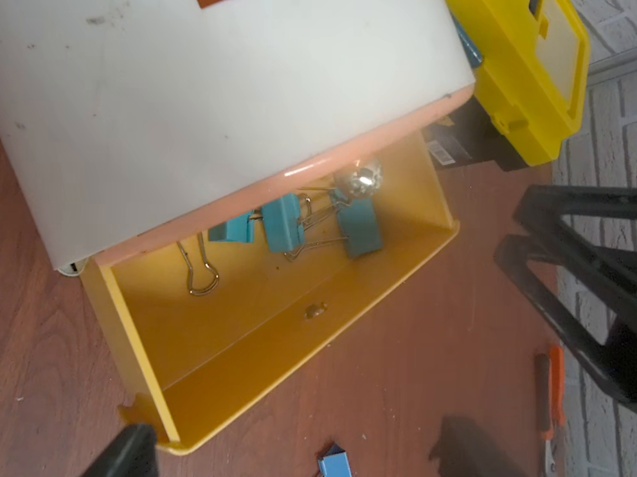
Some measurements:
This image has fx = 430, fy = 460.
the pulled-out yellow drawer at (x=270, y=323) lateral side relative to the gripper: Left
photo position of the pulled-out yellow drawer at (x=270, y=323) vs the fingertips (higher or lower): Higher
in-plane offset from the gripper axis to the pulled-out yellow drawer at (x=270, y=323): 0.8in to the left / 4.2in down
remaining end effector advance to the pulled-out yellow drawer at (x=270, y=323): 5.7in
